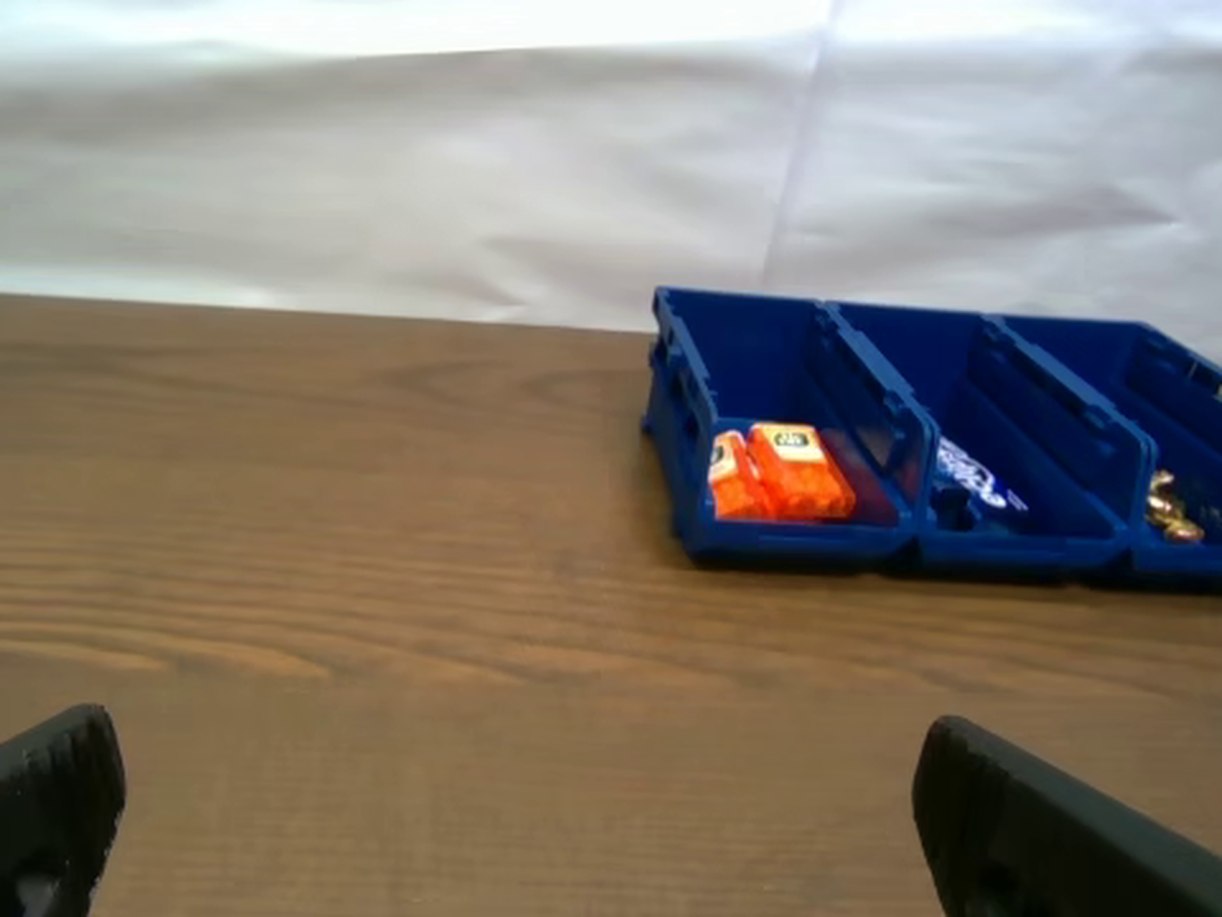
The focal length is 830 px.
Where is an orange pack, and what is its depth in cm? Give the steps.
Pixel: (810, 495)
Opposite edges: (764, 485), (831, 459)
Span in the image = sqrt((831 - 764)^2 + (485 - 459)^2) = 72 px
Physical span: about 3.6 cm
Depth = focal length * physical span / span in the image = 830 * 3.6 / 72 = 41.5 cm
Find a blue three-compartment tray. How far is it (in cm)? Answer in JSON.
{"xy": [1075, 398], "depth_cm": 39.4}
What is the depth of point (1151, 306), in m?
0.61
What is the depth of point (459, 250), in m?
0.57
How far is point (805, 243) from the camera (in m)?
0.57
